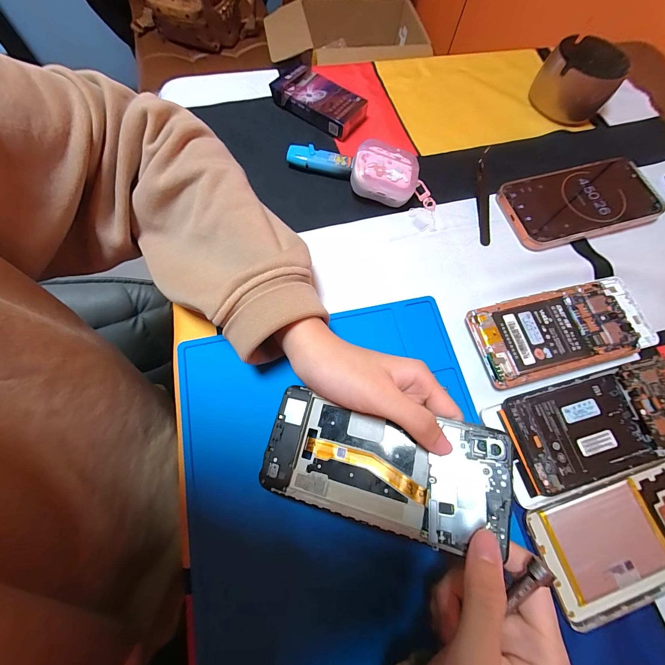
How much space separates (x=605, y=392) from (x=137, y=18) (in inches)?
54.28

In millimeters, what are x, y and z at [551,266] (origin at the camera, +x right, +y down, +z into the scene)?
(217, -65, 298)

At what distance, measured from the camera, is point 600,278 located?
0.292 m

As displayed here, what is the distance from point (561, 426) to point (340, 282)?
221 mm

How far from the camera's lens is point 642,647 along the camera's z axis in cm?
20.3

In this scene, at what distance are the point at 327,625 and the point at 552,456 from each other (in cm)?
20.1

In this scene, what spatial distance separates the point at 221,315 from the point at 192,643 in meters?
0.212

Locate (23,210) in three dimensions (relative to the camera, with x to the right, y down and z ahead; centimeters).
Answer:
(-22.1, -8.7, 21.5)

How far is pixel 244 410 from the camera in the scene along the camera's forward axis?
0.241 meters

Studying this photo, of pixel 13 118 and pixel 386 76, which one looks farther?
pixel 386 76

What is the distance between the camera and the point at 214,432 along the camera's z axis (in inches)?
9.23

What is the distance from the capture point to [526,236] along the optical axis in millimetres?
302

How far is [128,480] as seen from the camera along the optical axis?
1.034 ft

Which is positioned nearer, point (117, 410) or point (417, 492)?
point (417, 492)

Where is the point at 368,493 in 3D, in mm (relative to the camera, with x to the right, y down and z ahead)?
(23, 100, 187)

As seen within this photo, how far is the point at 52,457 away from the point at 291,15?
102.4 cm

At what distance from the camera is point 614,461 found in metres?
0.232

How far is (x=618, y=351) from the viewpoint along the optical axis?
259 mm

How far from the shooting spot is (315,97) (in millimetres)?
342

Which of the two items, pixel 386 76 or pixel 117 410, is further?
pixel 386 76

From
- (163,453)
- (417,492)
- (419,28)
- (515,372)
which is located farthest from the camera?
(419,28)

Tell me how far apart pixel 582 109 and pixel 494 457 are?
1.450 ft

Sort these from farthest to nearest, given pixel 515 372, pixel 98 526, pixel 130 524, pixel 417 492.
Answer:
pixel 130 524 > pixel 98 526 > pixel 515 372 > pixel 417 492
